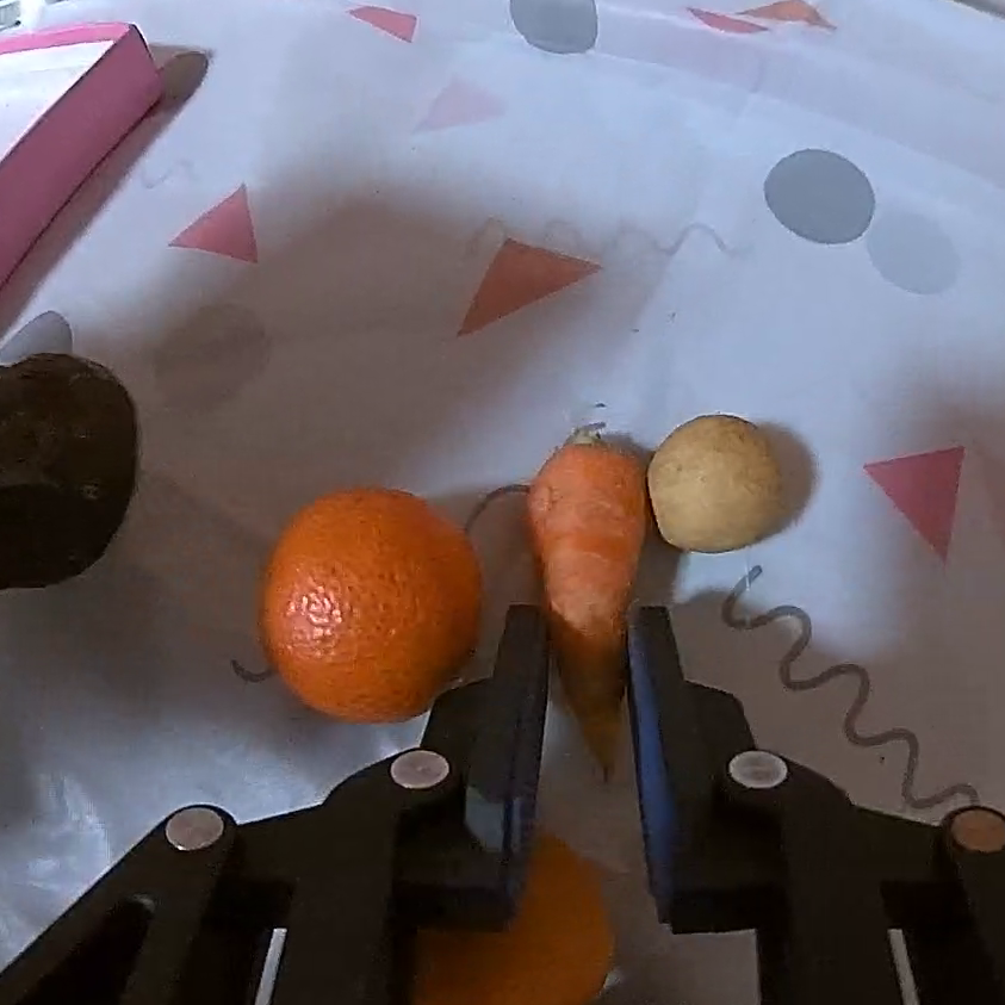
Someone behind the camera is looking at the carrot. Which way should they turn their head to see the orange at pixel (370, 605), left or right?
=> left
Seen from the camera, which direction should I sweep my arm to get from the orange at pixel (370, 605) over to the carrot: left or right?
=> right
